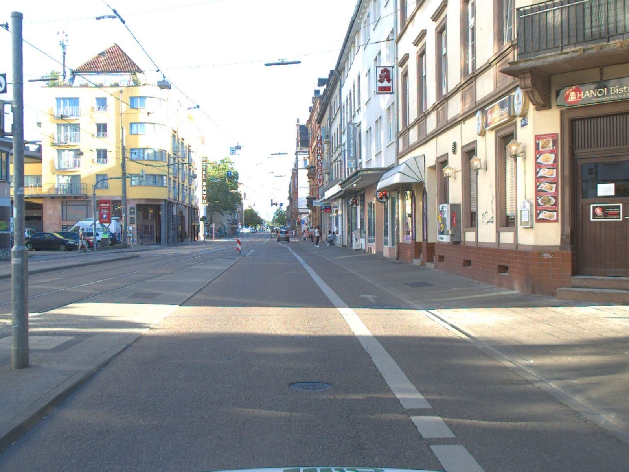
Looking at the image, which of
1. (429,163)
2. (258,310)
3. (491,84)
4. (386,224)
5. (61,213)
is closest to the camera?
(258,310)

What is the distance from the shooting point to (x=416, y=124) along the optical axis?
23.3m

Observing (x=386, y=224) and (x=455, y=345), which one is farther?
(x=386, y=224)

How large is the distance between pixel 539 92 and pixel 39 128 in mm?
71675

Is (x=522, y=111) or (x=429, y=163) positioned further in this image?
(x=429, y=163)

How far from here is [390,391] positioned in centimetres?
618

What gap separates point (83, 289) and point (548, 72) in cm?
1343

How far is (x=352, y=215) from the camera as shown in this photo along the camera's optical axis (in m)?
44.6

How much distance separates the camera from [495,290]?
1416cm

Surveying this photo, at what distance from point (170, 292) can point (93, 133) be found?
5992 cm

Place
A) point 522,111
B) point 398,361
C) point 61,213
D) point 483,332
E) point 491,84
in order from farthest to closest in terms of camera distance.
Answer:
1. point 61,213
2. point 491,84
3. point 522,111
4. point 483,332
5. point 398,361

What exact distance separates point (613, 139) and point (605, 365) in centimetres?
617

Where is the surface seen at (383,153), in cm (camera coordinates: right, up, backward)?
(331, 379, -3078)

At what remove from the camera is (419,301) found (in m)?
13.0

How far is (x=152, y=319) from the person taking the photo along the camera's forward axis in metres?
10.5

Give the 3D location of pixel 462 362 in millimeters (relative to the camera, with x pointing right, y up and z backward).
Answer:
(1728, -1403, -7447)

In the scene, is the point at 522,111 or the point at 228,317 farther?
the point at 522,111

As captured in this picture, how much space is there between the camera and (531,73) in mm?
11819

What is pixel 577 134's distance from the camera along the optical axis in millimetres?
12326

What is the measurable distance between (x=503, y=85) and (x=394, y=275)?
7.25m

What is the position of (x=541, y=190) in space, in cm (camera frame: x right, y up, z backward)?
(451, 87, -1270)

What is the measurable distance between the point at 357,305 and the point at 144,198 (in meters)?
61.1

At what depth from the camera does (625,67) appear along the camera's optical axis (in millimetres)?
11661
